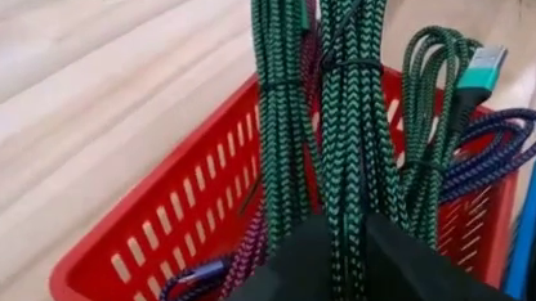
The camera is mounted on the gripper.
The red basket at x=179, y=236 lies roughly 7 cm from the fingertips.
